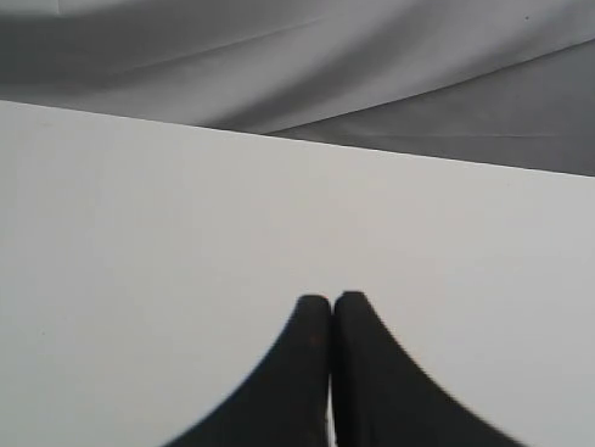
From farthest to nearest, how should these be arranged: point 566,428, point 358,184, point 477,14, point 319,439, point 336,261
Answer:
point 477,14 → point 358,184 → point 336,261 → point 566,428 → point 319,439

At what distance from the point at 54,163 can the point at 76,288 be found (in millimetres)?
221

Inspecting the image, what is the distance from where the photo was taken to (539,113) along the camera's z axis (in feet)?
3.88

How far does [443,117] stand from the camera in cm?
121.9

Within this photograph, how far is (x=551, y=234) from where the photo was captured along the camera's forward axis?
54.5 cm

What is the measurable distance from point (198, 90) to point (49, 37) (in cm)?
28.6

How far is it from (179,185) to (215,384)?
0.890ft

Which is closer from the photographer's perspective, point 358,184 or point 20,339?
point 20,339

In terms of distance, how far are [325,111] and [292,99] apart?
0.07m

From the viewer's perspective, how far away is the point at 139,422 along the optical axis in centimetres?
35.6

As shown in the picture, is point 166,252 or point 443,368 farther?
point 166,252

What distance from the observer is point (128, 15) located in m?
1.11

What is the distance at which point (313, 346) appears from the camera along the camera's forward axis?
9.3 centimetres

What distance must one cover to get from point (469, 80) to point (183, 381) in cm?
96.5

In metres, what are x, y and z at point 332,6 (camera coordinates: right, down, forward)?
(0.066, -0.404, 1.103)

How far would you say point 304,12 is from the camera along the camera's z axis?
1112mm

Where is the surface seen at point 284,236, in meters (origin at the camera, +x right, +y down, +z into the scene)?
(-0.012, 0.012, 0.530)

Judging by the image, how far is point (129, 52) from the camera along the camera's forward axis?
1.16m

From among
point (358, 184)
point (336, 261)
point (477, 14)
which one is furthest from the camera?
point (477, 14)

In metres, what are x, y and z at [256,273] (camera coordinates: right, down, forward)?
(-0.033, 0.040, 0.483)

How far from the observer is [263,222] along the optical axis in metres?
0.55

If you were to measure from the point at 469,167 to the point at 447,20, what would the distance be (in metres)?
0.54

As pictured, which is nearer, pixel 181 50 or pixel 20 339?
pixel 20 339
